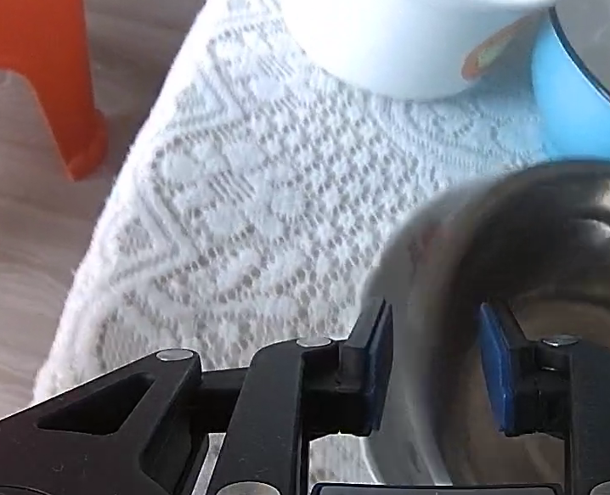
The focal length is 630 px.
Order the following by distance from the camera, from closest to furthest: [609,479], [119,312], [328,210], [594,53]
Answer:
[609,479], [119,312], [328,210], [594,53]

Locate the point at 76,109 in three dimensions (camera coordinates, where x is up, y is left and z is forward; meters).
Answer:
(0.140, 0.254, 0.651)

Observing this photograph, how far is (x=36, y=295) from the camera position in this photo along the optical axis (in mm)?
634

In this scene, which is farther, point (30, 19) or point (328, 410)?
point (30, 19)

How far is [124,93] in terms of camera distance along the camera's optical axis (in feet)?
2.62

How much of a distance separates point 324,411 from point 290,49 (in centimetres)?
24.1

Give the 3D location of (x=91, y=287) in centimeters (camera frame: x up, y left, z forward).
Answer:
(-1.6, 7.8, 22.1)

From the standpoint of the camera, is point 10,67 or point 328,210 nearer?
point 328,210

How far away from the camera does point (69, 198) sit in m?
0.70

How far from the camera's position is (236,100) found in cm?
28.1

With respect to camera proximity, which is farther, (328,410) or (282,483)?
(328,410)

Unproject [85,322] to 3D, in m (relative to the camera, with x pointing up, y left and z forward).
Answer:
(-0.027, 0.077, 0.213)

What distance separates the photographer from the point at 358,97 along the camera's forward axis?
0.30 meters

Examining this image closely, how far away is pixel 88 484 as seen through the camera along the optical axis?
0.07m

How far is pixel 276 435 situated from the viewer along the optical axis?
79 millimetres

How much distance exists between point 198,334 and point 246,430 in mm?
143

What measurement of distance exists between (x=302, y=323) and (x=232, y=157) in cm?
7.8

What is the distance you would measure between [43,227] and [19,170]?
3.38 inches

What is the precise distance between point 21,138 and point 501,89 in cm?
60.8

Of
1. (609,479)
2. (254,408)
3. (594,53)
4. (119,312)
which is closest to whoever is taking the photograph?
(609,479)

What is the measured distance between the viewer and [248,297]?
0.23 meters

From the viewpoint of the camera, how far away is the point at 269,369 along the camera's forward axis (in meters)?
0.10

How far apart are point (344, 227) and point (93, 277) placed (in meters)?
0.10
